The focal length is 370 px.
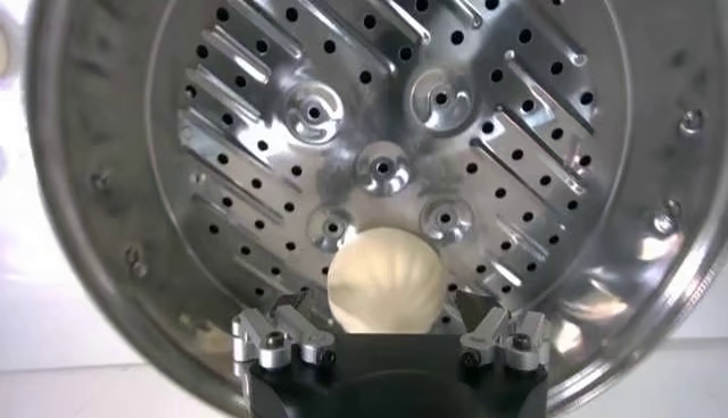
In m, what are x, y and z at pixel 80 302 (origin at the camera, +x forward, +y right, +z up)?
(0.459, -0.359, -0.115)

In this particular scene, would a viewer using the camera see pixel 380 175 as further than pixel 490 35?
Yes

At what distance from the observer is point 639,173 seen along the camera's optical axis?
20.3 cm

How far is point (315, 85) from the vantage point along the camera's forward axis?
207 millimetres

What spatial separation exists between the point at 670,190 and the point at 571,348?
0.10 meters

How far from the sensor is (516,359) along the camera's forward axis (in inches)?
5.84

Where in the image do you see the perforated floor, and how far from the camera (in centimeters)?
[375,102], 21.0 centimeters

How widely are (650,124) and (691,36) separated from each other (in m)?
0.05

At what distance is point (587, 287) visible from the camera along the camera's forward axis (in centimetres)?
21.9

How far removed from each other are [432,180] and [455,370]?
0.377ft

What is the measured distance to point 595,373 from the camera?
0.623ft

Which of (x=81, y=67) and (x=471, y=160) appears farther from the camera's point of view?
(x=471, y=160)

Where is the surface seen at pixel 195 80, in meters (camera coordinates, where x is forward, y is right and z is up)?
(0.209, -0.098, 0.074)

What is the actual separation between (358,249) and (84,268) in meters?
0.14

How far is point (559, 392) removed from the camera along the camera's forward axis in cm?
19.6

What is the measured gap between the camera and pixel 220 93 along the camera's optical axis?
212 millimetres

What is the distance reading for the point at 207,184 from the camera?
0.770 feet

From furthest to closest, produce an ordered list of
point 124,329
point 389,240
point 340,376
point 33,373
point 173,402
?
point 33,373, point 173,402, point 389,240, point 124,329, point 340,376
